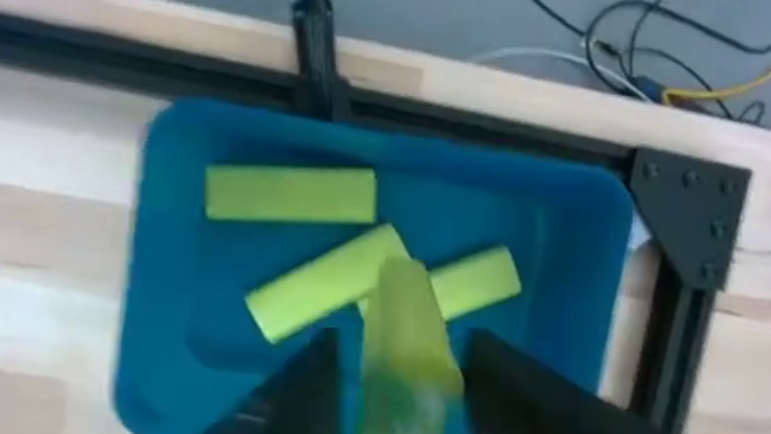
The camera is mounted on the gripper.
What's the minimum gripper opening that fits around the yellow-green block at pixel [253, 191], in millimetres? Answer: About 23 millimetres.
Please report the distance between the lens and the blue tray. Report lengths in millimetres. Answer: Close to 263 millimetres.
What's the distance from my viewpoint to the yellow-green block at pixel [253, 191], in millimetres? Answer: It's 247 millimetres away.
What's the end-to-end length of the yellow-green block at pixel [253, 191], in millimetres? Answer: Roughly 76 millimetres.
